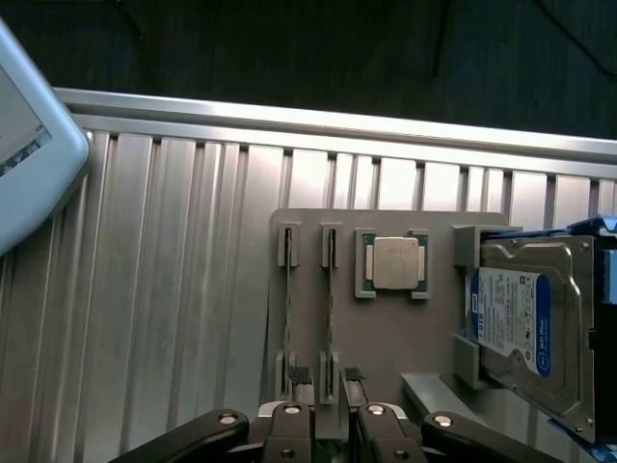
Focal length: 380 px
Measured from the camera, the spot at pixel (x=314, y=223) is 33.4 centimeters away.
The spot at pixel (x=219, y=363) and the spot at pixel (x=314, y=223) are 15.0 centimeters apart.
From where the picture was taken, the spot at pixel (x=114, y=290) is about 33.9 centimeters away.
Relative to the camera, the spot at pixel (x=32, y=424) sits at a depth of 33.4 centimeters.
Seen from the camera, of the spot at pixel (x=388, y=91) and the spot at pixel (x=219, y=363) the further one is the spot at pixel (x=388, y=91).
distance from the spot at pixel (x=114, y=290) to the spot at pixel (x=388, y=91) is roughly 110.9 centimeters
The segment joining the spot at pixel (x=100, y=284) and the spot at pixel (x=32, y=424) has a length of 13.8 centimeters.
